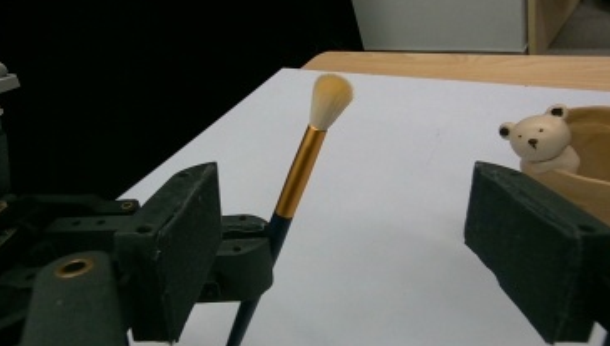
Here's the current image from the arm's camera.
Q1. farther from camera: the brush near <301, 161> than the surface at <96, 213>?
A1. No.

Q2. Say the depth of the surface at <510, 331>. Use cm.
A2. 21.3 cm.

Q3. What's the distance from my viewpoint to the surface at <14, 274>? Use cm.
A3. 13.0 cm.

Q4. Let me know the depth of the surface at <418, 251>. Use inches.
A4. 10.9 in.

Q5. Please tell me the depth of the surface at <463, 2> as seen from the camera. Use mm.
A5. 1365 mm.

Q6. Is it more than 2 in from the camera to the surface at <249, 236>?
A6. Yes.

